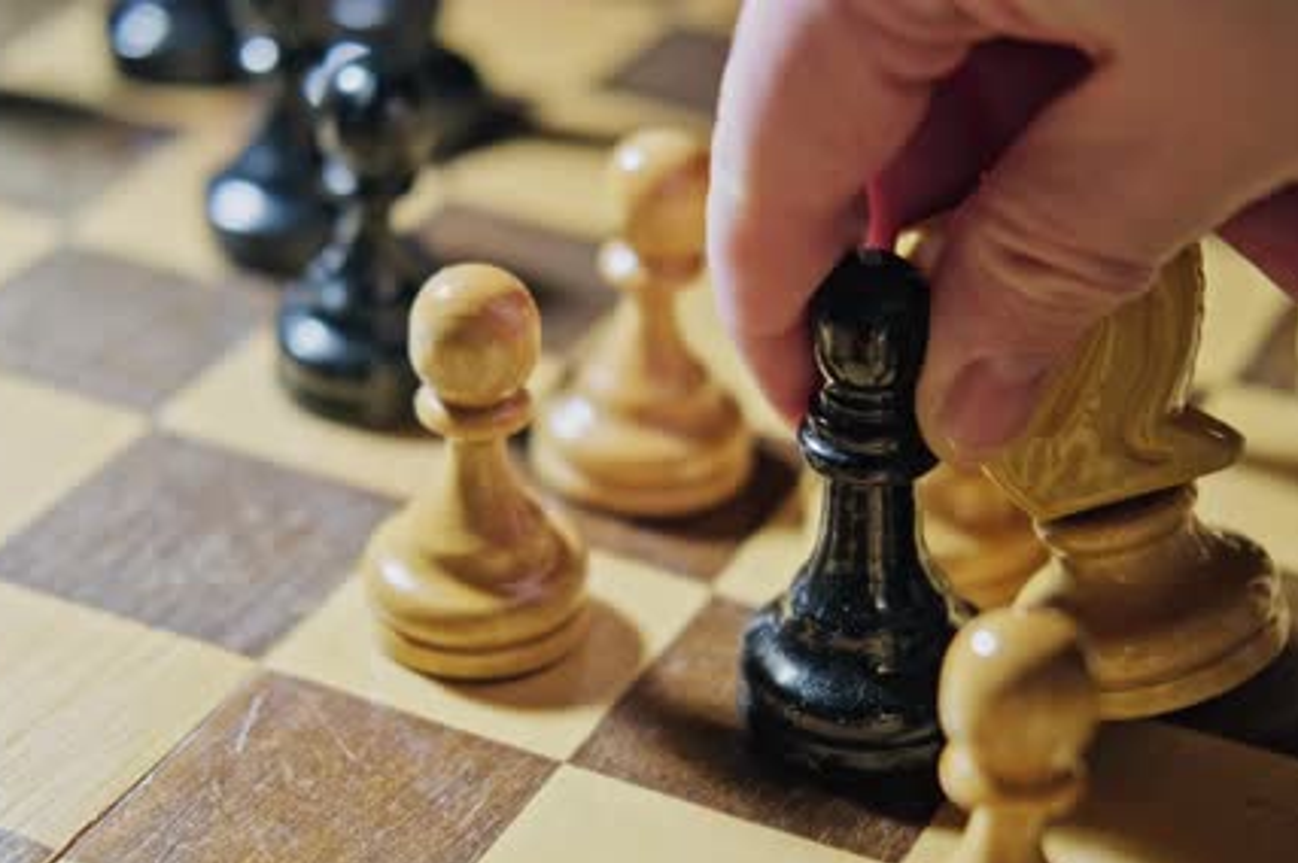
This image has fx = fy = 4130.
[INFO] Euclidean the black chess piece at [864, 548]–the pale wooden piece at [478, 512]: 0.048 m
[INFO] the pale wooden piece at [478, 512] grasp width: 0.021 m
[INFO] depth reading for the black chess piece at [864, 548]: 0.458 m
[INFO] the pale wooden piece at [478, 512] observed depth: 0.478 m
